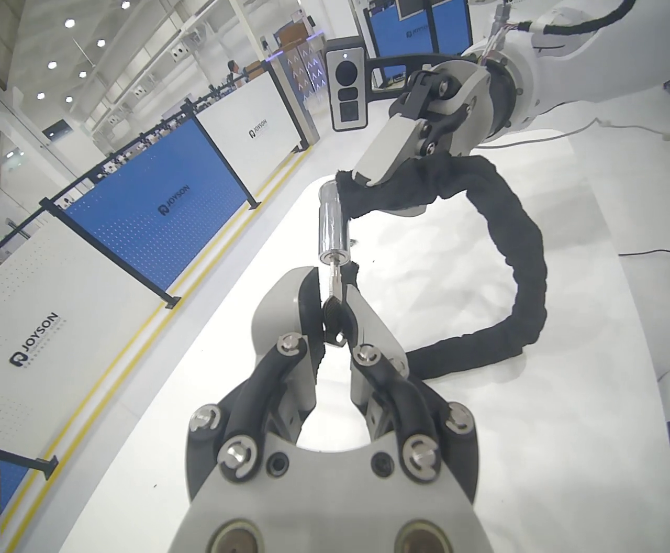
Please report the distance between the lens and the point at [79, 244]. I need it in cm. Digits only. 172.2
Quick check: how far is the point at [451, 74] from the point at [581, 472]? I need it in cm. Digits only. 28.7
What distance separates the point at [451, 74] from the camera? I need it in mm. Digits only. 145
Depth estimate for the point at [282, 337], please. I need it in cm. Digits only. 9.4
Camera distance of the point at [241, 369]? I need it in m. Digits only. 0.366
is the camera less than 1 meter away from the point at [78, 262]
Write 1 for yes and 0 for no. 0
